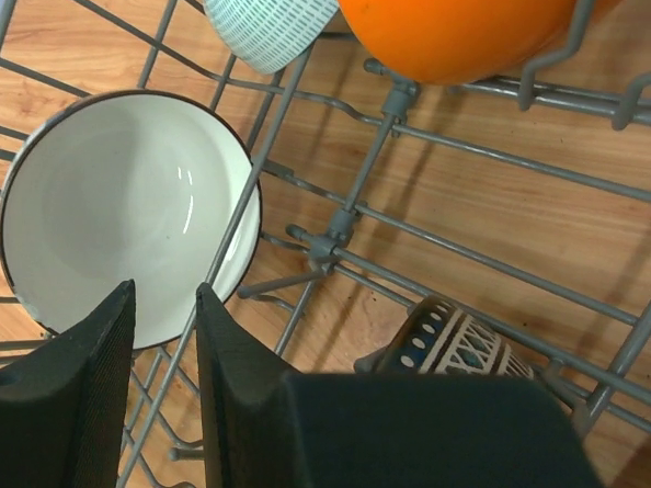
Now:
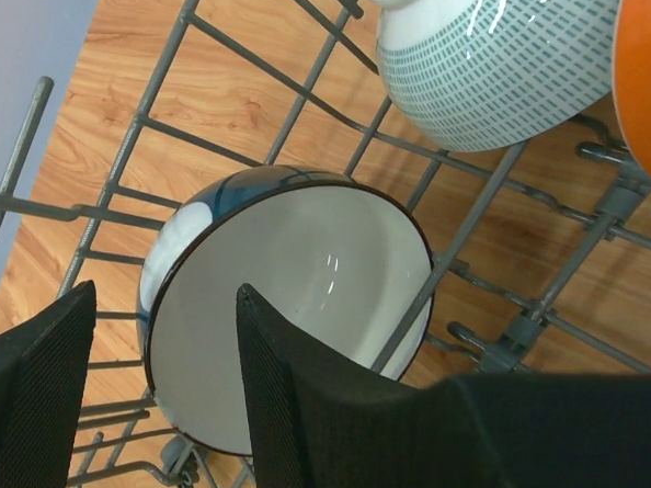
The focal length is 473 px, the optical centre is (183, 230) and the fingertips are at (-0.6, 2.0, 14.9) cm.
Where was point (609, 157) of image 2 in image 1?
[383, 67]
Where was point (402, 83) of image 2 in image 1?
[216, 16]
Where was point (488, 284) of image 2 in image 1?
[311, 185]
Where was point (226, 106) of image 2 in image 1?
[122, 84]
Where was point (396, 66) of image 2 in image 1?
[208, 2]
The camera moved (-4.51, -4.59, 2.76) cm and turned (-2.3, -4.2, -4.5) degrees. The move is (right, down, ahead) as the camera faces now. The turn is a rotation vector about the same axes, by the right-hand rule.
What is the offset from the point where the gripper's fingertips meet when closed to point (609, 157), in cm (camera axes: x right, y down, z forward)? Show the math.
In image 1: (383, 67)
Lens distortion: small
Corrected for the turn = (383, 67) rotated by (2.3, 4.2, 4.5) degrees = (442, 58)
Parallax in x = 442 - 609 = -167 px
Pixels from centre = 442 - 183 = 259 px
Depth = (focal length · move right - pixels from centre · move ahead) / parallax = (473 · (-4.51) - 259 · 2.76) / (-167) = (-2133.23 - 714.84) / (-167) = -2848.07 / (-167) = 17.1 cm
Right of the camera ≈ 15.6 cm
Down from the camera ≈ -2.7 cm
From the fingertips = (right, down, depth) - fingertips = (15.6, -2.7, 17.1) - (-0.6, 2.0, 14.9) = (16.2, -4.7, 2.2) cm
If I closed now, would that point be between the fingertips? no
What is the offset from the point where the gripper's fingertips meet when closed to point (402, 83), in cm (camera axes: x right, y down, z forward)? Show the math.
In image 1: (216, 16)
Lens distortion: small
Corrected for the turn = (216, 16) rotated by (2.3, 4.2, 4.5) degrees = (270, -5)
Parallax in x = 270 - 402 = -132 px
Pixels from centre = 270 - 183 = 87 px
Depth = (focal length · move right - pixels from centre · move ahead) / parallax = (473 · (-4.51) - 87 · 2.76) / (-132) = (-2133.23 - 240.12) / (-132) = -2373.35 / (-132) = 18.0 cm
Right of the camera = (x - centre x) · depth / focal length = (402 - 183) · 18.0 / 473 = 8.3 cm
Down from the camera = (y - centre y) · depth / focal length = (83 - 230) · 18.0 / 473 = -5.6 cm
From the fingertips = (right, down, depth) - fingertips = (8.3, -5.6, 18.0) - (-0.6, 2.0, 14.9) = (8.9, -7.6, 3.1) cm
If I closed now, would that point be between the fingertips? no
